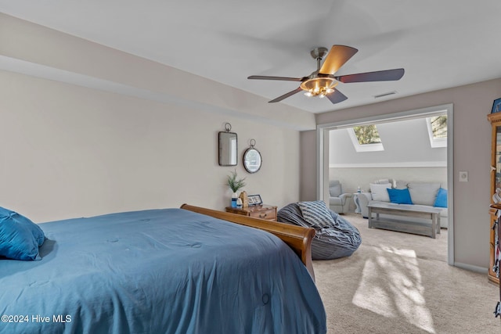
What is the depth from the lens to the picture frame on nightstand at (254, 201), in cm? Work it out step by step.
Opposite edges: (248, 202), (263, 202)
Real size across the view ≈ 24.2 cm
Size in the image = 263 − 248 = 15 px
Focal length ≈ 250 px
Depth = focal length × real size ÷ size in the image = 250 × 24.2 ÷ 15 = 403.3 cm
